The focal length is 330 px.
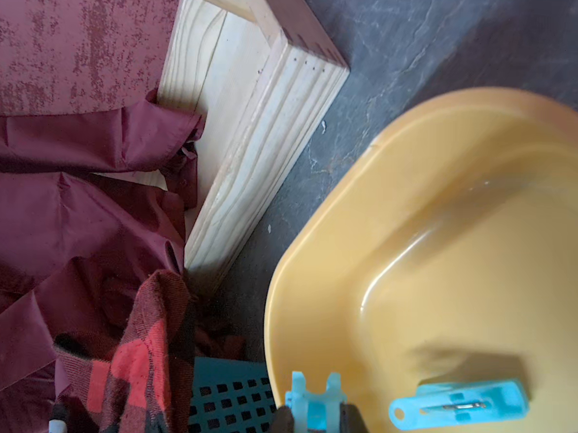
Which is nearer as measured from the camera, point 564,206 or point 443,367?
point 564,206

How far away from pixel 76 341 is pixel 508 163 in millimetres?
279

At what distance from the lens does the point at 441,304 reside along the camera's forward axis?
15.6 centimetres

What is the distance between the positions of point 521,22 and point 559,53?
0.075ft

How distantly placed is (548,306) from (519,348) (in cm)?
2.1

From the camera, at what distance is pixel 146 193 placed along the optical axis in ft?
1.35

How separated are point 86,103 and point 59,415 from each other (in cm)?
38.5

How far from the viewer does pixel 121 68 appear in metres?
0.46

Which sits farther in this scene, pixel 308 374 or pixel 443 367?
pixel 308 374

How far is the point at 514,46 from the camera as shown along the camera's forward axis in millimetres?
142

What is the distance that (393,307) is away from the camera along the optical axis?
0.18 m

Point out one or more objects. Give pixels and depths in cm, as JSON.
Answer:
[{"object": "teal-blue plastic clothespin", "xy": [314, 403], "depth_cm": 9.5}, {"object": "yellow tray", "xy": [507, 181], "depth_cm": 13.4}]

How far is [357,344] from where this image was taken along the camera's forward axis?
0.636ft

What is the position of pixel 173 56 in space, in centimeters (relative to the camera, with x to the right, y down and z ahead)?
(-13.5, -17.5, 41.2)

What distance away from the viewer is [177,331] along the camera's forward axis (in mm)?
189

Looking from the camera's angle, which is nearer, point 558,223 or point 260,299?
point 558,223

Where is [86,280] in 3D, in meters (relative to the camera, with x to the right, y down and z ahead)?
(-0.201, 0.061, 0.340)

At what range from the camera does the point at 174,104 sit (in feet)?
1.49
